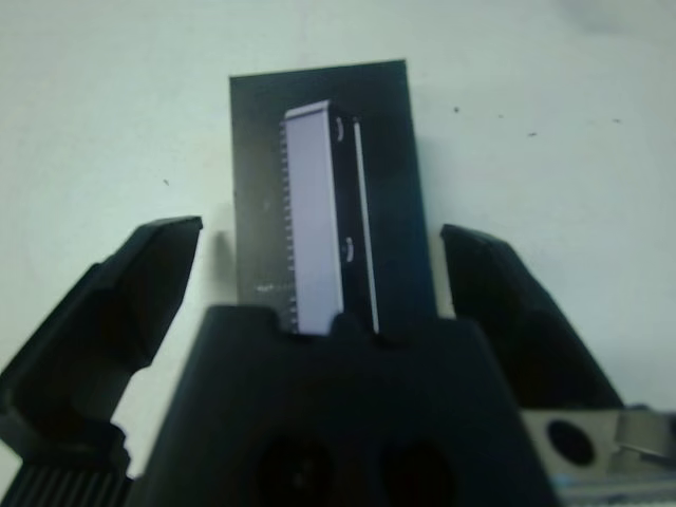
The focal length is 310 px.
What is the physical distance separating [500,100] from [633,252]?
0.248 ft

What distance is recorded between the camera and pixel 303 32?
0.451 ft

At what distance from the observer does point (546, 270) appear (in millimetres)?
111

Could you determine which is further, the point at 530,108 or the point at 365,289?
the point at 530,108

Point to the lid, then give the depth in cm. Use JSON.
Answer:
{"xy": [318, 210], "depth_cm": 9.2}

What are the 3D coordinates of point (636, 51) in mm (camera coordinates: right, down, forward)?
(136, -89, 127)

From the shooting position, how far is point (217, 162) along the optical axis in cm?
12.7

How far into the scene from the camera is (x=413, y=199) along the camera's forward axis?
0.316 feet

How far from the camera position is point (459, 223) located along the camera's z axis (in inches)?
4.58

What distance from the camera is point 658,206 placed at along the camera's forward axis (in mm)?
113

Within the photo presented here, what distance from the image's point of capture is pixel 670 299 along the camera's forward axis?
0.106 meters

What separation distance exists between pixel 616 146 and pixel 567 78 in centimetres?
3.4

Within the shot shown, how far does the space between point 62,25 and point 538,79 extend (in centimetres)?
22.2

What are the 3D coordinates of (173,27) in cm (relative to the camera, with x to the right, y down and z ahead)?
(-6.9, -10.6, 14.3)

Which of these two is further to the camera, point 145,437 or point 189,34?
point 189,34

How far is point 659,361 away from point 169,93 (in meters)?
0.214

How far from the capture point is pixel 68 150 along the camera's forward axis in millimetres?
132
